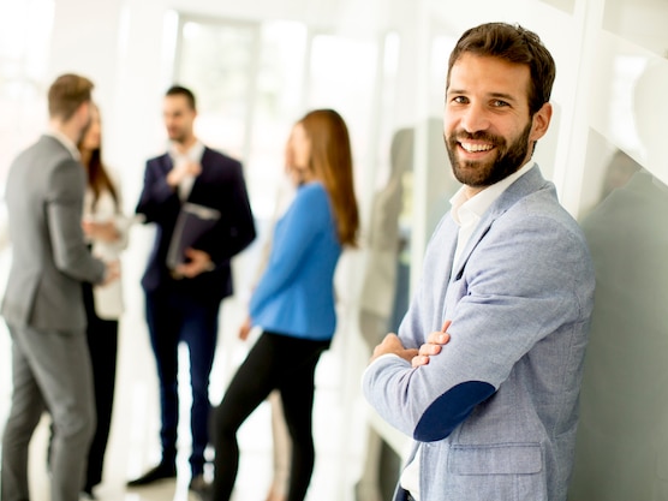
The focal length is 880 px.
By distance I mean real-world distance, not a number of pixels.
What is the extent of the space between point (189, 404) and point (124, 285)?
27.9 inches

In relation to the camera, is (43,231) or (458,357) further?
(43,231)

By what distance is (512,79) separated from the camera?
142cm

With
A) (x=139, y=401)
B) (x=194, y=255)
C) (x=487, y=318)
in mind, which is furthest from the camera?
(x=139, y=401)

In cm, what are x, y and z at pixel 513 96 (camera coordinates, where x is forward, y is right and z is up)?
(143, 29, 25)

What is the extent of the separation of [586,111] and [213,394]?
3.25 m

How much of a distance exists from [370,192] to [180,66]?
1.46m

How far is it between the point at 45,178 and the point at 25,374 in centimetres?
72

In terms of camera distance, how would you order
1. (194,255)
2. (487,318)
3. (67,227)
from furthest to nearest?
(194,255), (67,227), (487,318)

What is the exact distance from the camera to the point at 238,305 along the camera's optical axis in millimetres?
4652

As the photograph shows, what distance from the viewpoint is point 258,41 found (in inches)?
179

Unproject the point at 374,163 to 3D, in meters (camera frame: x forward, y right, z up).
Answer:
(3.64, 0.17, 0.36)

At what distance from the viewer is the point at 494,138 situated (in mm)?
1437

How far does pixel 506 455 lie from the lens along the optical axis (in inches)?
53.3

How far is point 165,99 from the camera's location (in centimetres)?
380

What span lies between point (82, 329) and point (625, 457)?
79.5 inches

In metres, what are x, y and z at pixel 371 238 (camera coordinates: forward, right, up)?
(3.55, 0.15, 0.05)

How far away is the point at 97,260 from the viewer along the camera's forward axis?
117 inches

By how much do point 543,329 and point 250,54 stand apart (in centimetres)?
353

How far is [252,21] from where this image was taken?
4536 millimetres

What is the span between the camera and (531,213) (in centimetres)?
134

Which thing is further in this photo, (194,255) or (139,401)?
(139,401)
